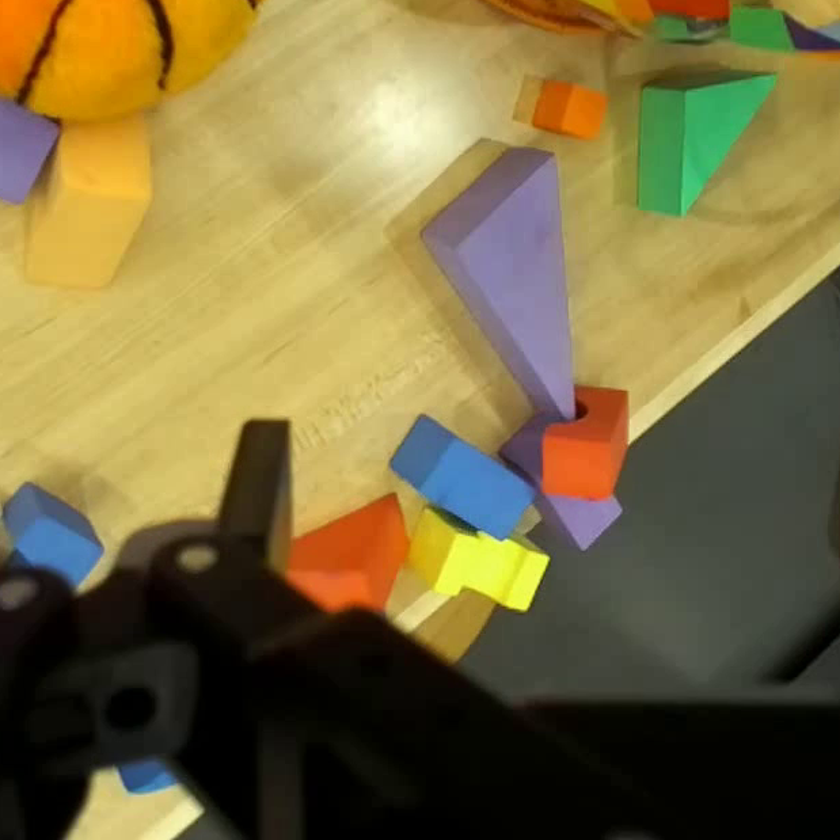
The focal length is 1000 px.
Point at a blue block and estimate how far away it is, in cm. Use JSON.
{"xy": [464, 482], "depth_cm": 54.0}
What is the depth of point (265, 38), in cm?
45.7
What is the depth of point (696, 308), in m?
0.643
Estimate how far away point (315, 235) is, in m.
0.502
